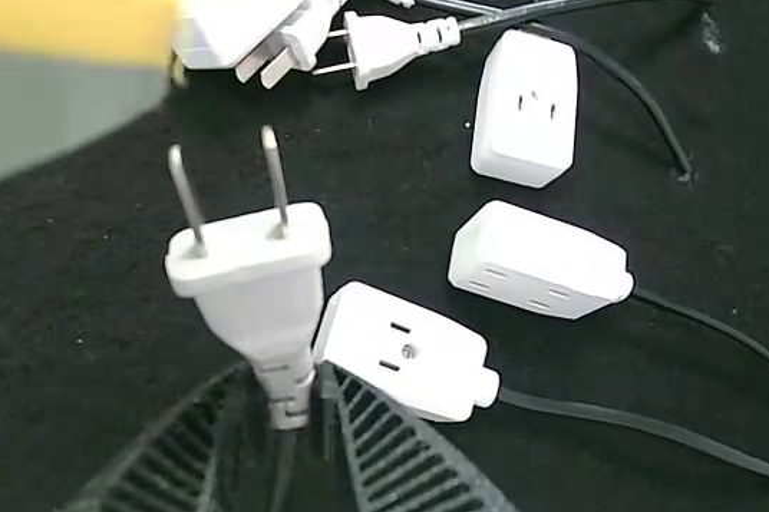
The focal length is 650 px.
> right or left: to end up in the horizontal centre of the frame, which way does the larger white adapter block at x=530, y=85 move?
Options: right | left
left
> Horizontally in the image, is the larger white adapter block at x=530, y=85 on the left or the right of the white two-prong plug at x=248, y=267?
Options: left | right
right
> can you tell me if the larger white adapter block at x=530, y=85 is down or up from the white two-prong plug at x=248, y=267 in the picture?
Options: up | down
up
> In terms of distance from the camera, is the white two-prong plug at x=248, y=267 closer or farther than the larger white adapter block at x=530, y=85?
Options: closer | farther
closer
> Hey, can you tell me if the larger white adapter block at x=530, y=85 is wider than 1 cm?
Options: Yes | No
Yes
